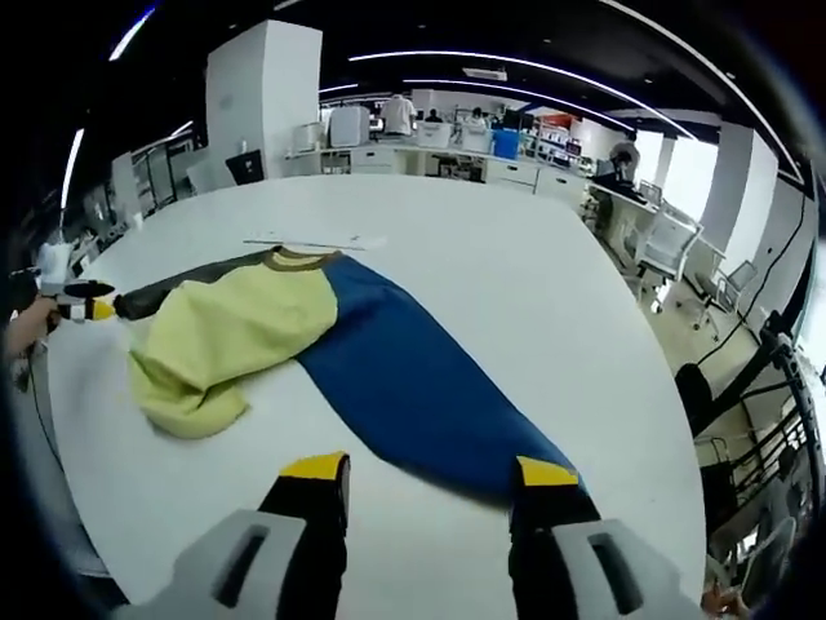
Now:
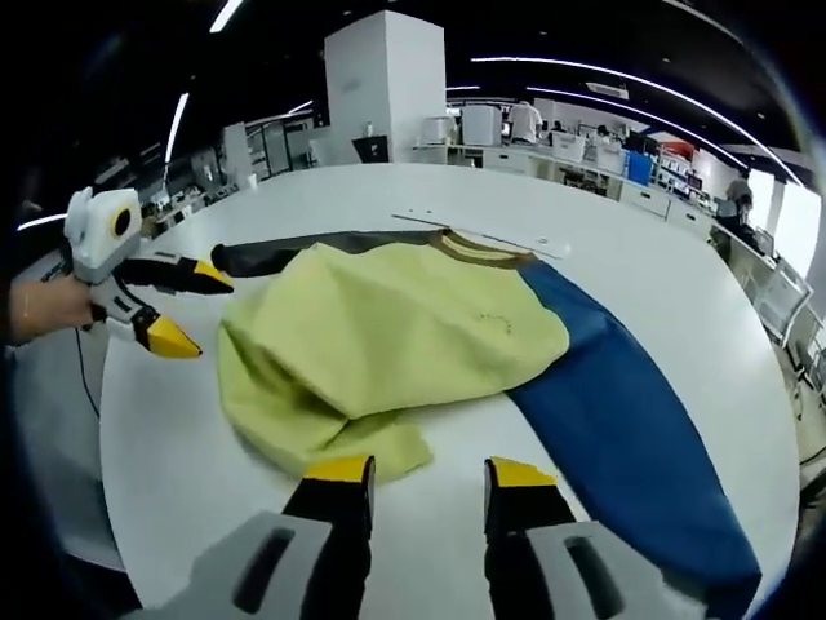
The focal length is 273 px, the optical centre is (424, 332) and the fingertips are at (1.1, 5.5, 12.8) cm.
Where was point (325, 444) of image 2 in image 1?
[193, 410]
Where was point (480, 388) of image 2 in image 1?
[274, 357]
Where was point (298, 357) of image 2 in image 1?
[174, 359]
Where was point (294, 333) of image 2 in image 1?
[171, 346]
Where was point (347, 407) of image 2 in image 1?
[201, 383]
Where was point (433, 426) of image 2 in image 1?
[250, 387]
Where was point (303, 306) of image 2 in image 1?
[174, 329]
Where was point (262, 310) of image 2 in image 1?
[150, 338]
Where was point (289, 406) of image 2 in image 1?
[176, 394]
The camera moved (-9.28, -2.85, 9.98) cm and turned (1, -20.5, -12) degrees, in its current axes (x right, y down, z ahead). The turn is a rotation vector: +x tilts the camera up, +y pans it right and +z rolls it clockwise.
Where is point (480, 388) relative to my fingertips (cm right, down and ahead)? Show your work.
Match in image 1: (274, 357)
Lens distortion: too large to triangulate
Depth ≈ 16.6 cm
Right of the camera = (x − centre x) × depth / focal length = (480 − 424) × 16.6 / 273 = 3.4 cm
Down from the camera = (y − centre y) × depth / focal length = (388 − 332) × 16.6 / 273 = 3.4 cm
Offset = (right, down, depth) − fingertips = (3.4, 3.4, 16.6) − (1.1, 5.5, 12.8) = (2.3, -2.1, 3.8) cm
Between the fingers? no
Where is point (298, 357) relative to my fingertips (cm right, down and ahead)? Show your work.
Match in image 1: (174, 359)
Lens distortion: too large to triangulate
Depth ≈ 14.4 cm
Right of the camera ≈ -7.2 cm
Down from the camera ≈ 1.4 cm
Offset = (right, down, depth) − fingertips = (-7.2, 1.4, 14.4) − (1.1, 5.5, 12.8) = (-8.3, -4.1, 1.6) cm
Between the fingers? no
